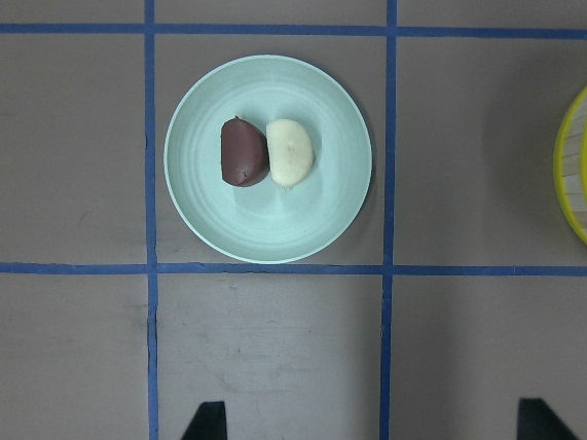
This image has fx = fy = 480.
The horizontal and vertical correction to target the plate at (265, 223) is 8.0 cm to the left and 4.0 cm up.
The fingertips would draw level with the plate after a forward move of 32.9 cm.
